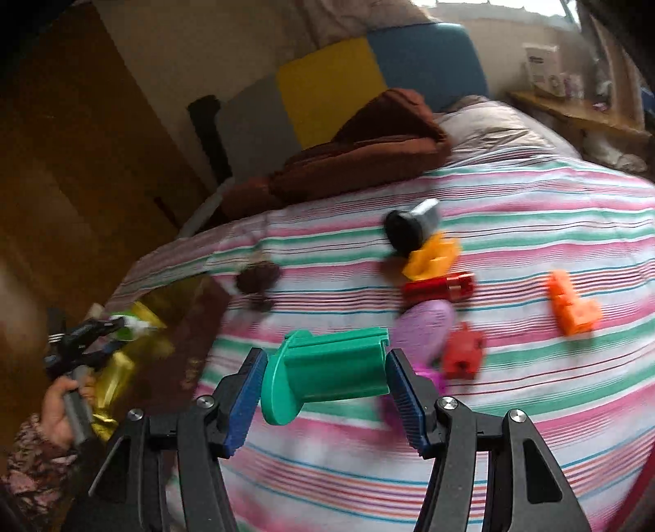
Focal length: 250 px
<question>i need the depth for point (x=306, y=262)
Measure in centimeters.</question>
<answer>34 cm</answer>
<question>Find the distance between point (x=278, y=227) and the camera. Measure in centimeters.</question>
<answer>42 cm</answer>
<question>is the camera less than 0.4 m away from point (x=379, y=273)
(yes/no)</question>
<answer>Yes</answer>
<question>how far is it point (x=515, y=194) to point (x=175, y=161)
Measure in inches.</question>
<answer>65 in</answer>
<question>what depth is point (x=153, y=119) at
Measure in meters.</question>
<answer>1.01 m</answer>
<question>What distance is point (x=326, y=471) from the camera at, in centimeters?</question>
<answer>16 cm</answer>
